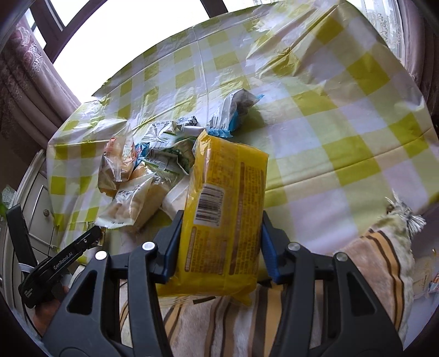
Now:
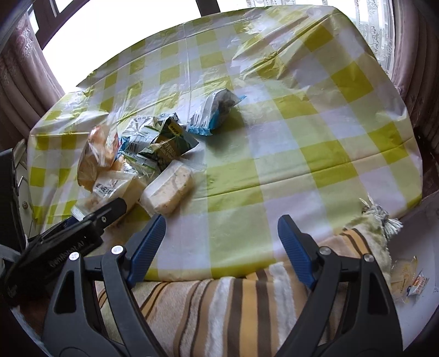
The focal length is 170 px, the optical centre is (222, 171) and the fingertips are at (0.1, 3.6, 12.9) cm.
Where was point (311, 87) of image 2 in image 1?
[328, 81]
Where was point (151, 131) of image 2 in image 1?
[170, 137]
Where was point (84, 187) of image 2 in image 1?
[106, 193]
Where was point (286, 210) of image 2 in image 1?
[311, 210]
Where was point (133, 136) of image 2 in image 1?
[153, 142]
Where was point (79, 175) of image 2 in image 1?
[100, 184]
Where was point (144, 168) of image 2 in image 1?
[166, 173]
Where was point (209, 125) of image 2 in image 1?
[228, 126]
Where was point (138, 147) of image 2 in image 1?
[158, 153]
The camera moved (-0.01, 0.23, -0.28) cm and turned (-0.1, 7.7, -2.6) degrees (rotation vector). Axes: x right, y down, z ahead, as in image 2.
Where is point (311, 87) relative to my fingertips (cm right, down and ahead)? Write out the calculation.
Match in image 1: (328, 81)
Lens distortion: too large to triangulate
Estimated depth ≈ 22.3 cm
Right of the camera ≈ 14.6 cm
Down from the camera ≈ -13.6 cm
From the fingertips = (right, down, depth) - fingertips = (14.6, -13.6, 22.3) - (0.1, 3.6, 12.9) = (14.5, -17.2, 9.4) cm
Between the fingers? no
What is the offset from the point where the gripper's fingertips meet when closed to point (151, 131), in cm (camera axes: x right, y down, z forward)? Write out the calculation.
Match in image 1: (170, 137)
Lens distortion: small
With the camera's turn undone = (170, 137) rotated by (0.1, -7.7, 2.6) degrees = (145, 132)
Parallax in x = 145 - 151 = -6 px, too small to triangulate
Estimated depth ≈ 23.2 cm
Right of the camera ≈ -10.6 cm
Down from the camera ≈ -5.8 cm
From the fingertips = (right, down, depth) - fingertips = (-10.6, -5.8, 23.2) - (0.1, 3.6, 12.9) = (-10.7, -9.4, 10.3) cm
Between the fingers? no
